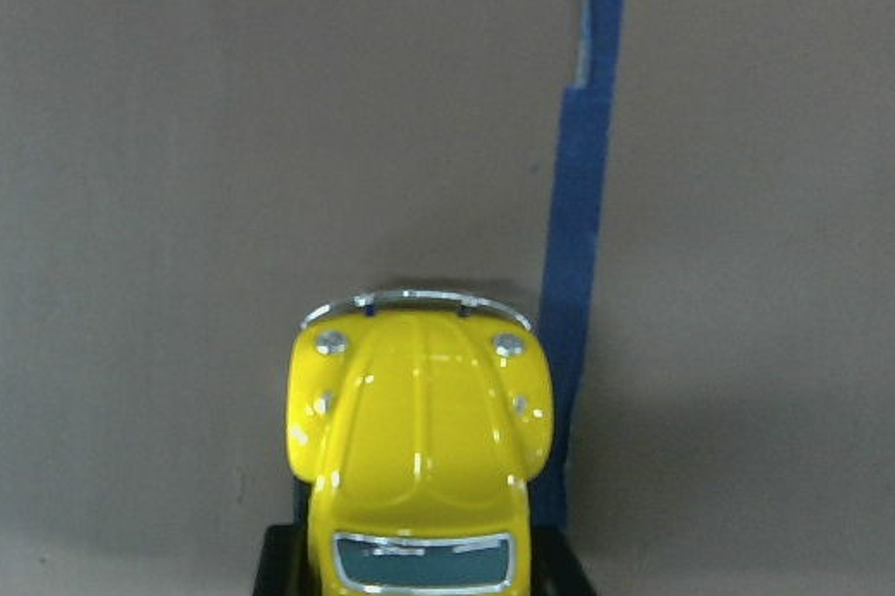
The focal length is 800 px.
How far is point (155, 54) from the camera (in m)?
0.154
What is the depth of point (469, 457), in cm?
13.4
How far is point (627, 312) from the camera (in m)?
0.161
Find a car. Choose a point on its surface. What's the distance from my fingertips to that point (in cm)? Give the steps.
Where the fingertips would meet: at (412, 573), depth ≈ 16.0 cm
Car: at (420, 388), depth ≈ 13.7 cm
Ahead = object depth - fingertip depth = 13.7 - 16.0 = -2.3 cm
Right of the fingertips ≈ 0.0 cm
Down from the fingertips ≈ -4.0 cm
Total distance = √(ahead² + right² + down²) = √((-2.3)² + 0.0² + (-4.0)²) = 4.6 cm
